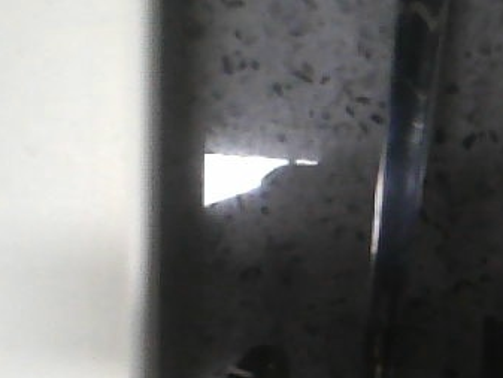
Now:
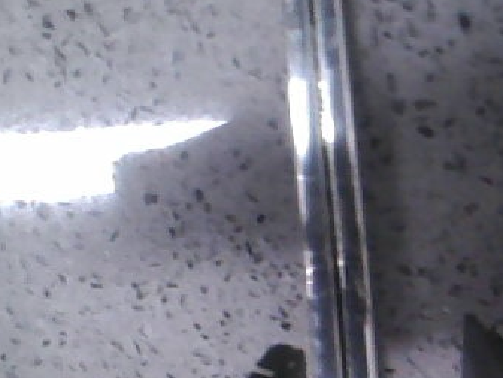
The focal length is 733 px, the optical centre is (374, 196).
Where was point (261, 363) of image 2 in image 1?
on the gripper
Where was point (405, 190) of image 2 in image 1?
out of view
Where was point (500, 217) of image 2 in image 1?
out of view
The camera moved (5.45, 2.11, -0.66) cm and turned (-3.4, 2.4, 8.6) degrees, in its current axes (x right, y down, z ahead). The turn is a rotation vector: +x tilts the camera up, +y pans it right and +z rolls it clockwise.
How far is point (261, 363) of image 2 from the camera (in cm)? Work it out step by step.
Match in image 1: it moves with the camera, so can't triangulate
Depth ~ 10.7 cm
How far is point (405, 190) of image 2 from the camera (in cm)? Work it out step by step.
Match in image 1: out of view, so can't triangulate
Depth ~ 14.0 cm
